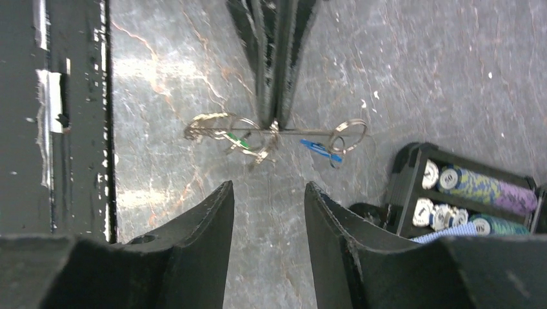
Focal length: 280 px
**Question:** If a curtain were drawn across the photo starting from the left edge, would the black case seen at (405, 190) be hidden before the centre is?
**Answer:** no

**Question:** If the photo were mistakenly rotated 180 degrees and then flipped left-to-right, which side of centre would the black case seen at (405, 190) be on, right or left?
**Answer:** right

